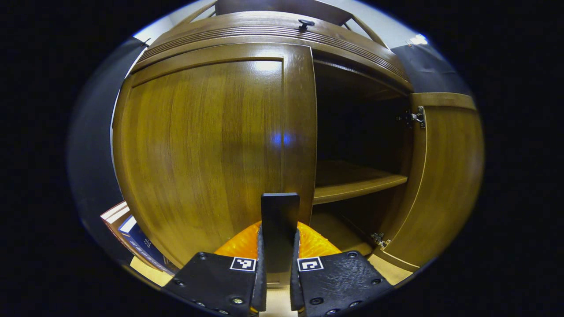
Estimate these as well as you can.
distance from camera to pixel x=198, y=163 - 124 mm
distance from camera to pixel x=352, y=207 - 424 mm
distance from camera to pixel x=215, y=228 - 144 mm
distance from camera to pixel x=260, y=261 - 67 mm
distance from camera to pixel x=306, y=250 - 78 mm
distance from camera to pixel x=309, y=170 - 135 mm
